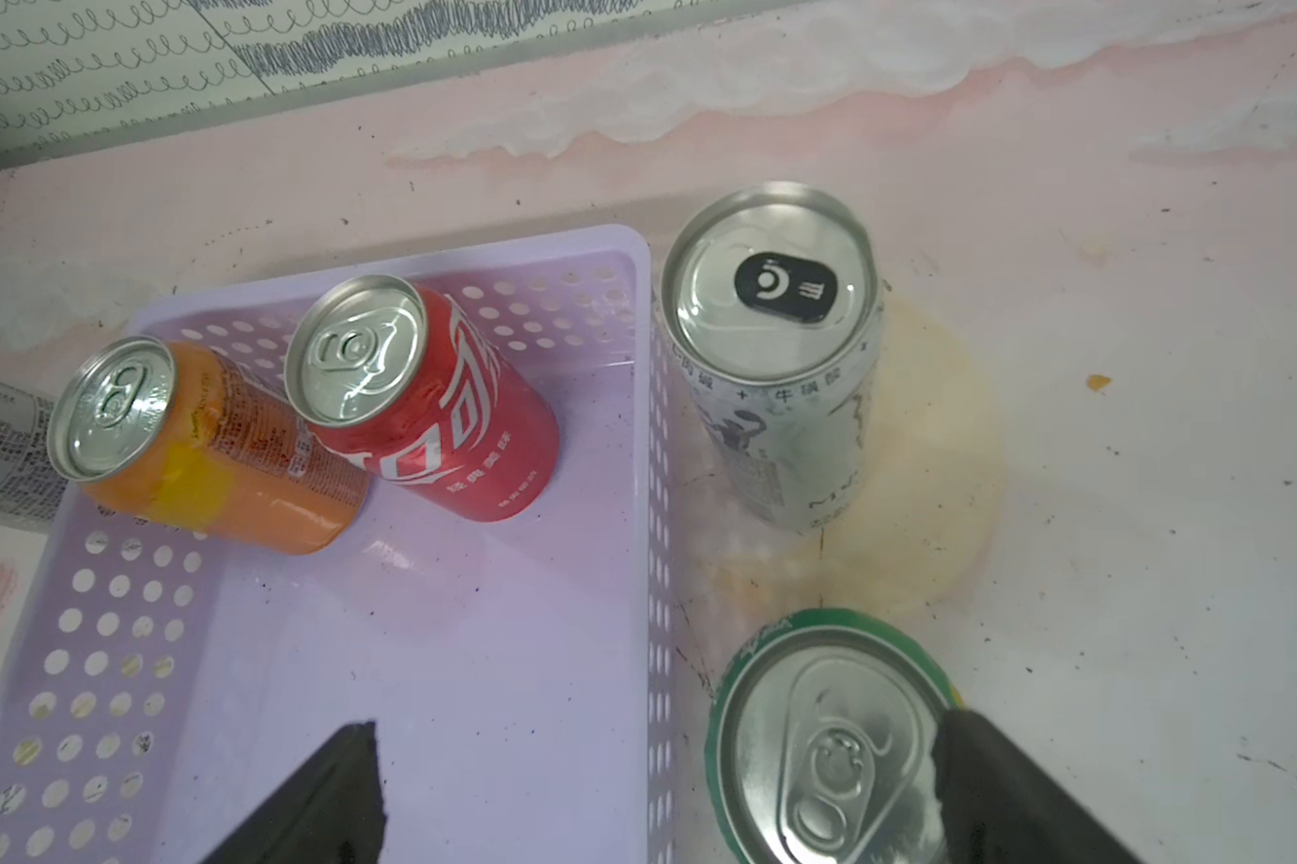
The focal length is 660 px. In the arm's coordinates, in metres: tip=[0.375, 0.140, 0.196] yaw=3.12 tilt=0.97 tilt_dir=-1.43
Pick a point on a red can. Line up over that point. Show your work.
Red can: pixel (405, 386)
Going straight down, the gripper lands at: (722, 753)
Offset right in the picture ≈ -0.100 m
Offset up in the picture ≈ 0.098 m
Picture right, in the arm's axes = (cos(yaw), sin(yaw)) = (cos(3.12), sin(3.12)) = (-1.000, 0.022)
Picture up, in the arm's axes = (-sin(yaw), cos(yaw)) = (-0.022, -1.000)
Move = offset right × picture right + offset up × picture up = -0.100 × (-1.000, 0.022) + 0.098 × (-0.022, -1.000) = (0.098, -0.100) m
New position = tip + move = (0.375, 0.140) + (0.098, -0.100) = (0.473, 0.040) m
Length of the move = √(0.098² + (-0.100)²) = 0.140 m
Lined up before moving (within 0.02 m)? 0.140 ≥ 0.02, so no
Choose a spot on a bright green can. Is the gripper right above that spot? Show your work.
Bright green can: pixel (833, 702)
Going straight down, the gripper lands at: (722, 753)
Offset right in the picture ≈ 0.026 m
Offset up in the picture ≈ 0.011 m
Picture right, in the arm's axes = (cos(yaw), sin(yaw)) = (cos(3.12), sin(3.12)) = (-1.000, 0.022)
Picture up, in the arm's axes = (-sin(yaw), cos(yaw)) = (-0.022, -1.000)
Move = offset right × picture right + offset up × picture up = 0.026 × (-1.000, 0.022) + 0.011 × (-0.022, -1.000) = (-0.026, -0.010) m
New position = tip + move = (0.375, 0.140) + (-0.026, -0.010) = (0.349, 0.130) m
Length of the move = √((-0.026)² + (-0.010)²) = 0.028 m
Lined up (within 0.02 m)? 0.028 ≥ 0.02, so no
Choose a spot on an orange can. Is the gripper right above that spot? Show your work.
Orange can: pixel (178, 444)
Going straight down, the gripper lands at: (722, 753)
Offset right in the picture ≈ -0.196 m
Offset up in the picture ≈ 0.091 m
Picture right, in the arm's axes = (cos(yaw), sin(yaw)) = (cos(3.12), sin(3.12)) = (-1.000, 0.022)
Picture up, in the arm's axes = (-sin(yaw), cos(yaw)) = (-0.022, -1.000)
Move = offset right × picture right + offset up × picture up = -0.196 × (-1.000, 0.022) + 0.091 × (-0.022, -1.000) = (0.194, -0.095) m
New position = tip + move = (0.375, 0.140) + (0.194, -0.095) = (0.569, 0.045) m
Length of the move = √(0.194² + (-0.095)²) = 0.216 m
Lined up (within 0.02 m)? 0.216 ≥ 0.02, so no
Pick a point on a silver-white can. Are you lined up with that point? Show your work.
Silver-white can: pixel (769, 273)
Going straight down, the gripper lands at: (722, 753)
Offset right in the picture ≈ 0.021 m
Offset up in the picture ≈ 0.098 m
Picture right, in the arm's axes = (cos(yaw), sin(yaw)) = (cos(3.12), sin(3.12)) = (-1.000, 0.022)
Picture up, in the arm's axes = (-sin(yaw), cos(yaw)) = (-0.022, -1.000)
Move = offset right × picture right + offset up × picture up = 0.021 × (-1.000, 0.022) + 0.098 × (-0.022, -1.000) = (-0.023, -0.098) m
New position = tip + move = (0.375, 0.140) + (-0.023, -0.098) = (0.352, 0.042) m
Length of the move = √((-0.023)² + (-0.098)²) = 0.101 m
Lined up (within 0.02 m)? 0.101 ≥ 0.02, so no
